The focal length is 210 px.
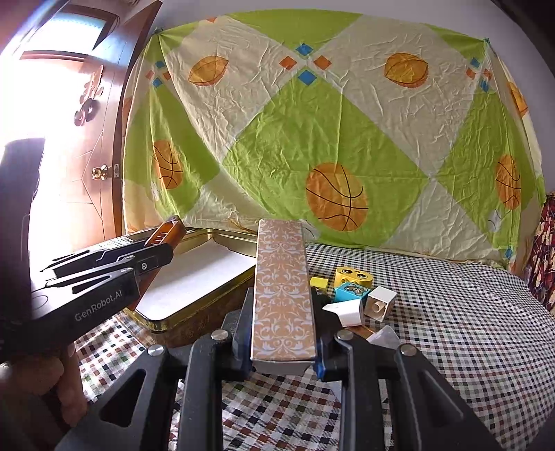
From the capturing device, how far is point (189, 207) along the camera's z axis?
0.599 metres

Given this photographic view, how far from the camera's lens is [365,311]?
10.12 inches

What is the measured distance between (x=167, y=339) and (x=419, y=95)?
0.668m

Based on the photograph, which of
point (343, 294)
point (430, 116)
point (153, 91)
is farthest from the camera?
point (153, 91)

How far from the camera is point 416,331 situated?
0.213m

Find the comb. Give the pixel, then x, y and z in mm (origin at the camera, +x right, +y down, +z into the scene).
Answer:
(166,231), at (-104, -7, 176)

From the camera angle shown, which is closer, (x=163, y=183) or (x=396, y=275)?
(x=396, y=275)

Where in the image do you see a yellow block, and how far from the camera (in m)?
[352, 274], 0.313 m

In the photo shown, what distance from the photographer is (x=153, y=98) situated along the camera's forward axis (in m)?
0.524

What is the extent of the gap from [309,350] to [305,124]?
49.8cm

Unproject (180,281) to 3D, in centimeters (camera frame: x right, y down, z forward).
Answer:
(-15.4, 6.7, 30.1)

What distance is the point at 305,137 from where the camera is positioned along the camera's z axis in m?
0.462

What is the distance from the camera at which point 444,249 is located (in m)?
0.434

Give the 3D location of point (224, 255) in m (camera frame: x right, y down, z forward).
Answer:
(-0.113, 0.034, 0.425)

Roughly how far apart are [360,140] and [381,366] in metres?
0.486

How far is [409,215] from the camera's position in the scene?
0.445 meters

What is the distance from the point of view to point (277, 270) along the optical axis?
0.319 ft

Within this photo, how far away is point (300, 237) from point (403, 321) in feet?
0.750

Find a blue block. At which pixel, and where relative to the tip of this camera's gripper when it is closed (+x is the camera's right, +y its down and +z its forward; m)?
(350,291), offset (0.090, 0.032, 0.130)

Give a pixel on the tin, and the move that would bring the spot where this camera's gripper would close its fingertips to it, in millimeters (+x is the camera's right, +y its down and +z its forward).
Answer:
(194, 314), offset (-82, 35, 51)

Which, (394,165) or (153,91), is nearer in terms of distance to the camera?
(394,165)
